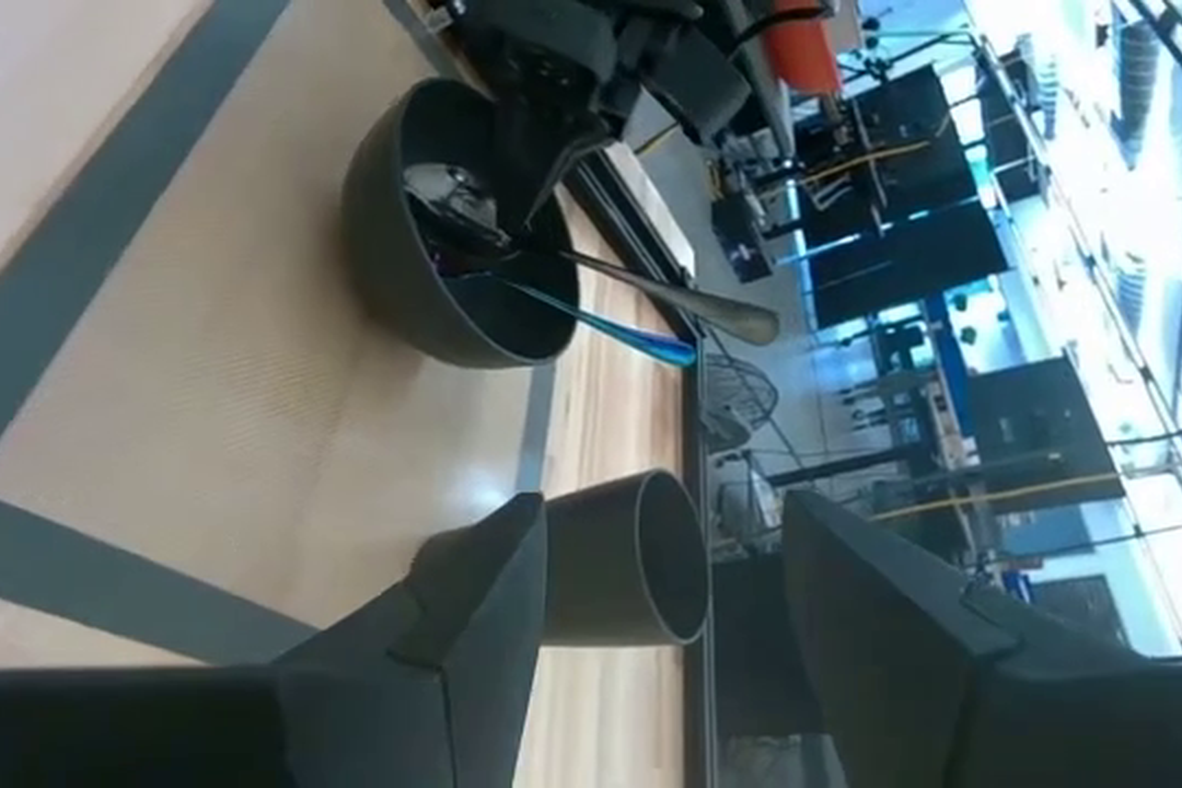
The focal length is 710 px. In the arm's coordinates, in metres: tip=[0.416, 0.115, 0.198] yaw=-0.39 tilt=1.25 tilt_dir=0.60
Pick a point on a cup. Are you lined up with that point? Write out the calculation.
Cup: pixel (613, 568)
Spot straight below the gripper: (20, 659)
Offset right in the picture ≈ 0.143 m
Offset up in the picture ≈ 0.049 m
Picture right, in the arm's axes = (cos(yaw), sin(yaw)) = (cos(-0.39), sin(-0.39)) = (0.925, -0.380)
Picture up, in the arm's axes = (-sin(yaw), cos(yaw)) = (0.380, 0.925)
Move = offset right × picture right + offset up × picture up = 0.143 × (0.925, -0.380) + 0.049 × (0.380, 0.925) = (0.151, -0.009) m
Target = tip + move = (0.416, 0.115) + (0.151, -0.009) = (0.567, 0.106) m
Distance to move = √(0.151² + (-0.009)²) = 0.151 m
Lined up (within 0.02 m)? 0.151 ≥ 0.02, so no
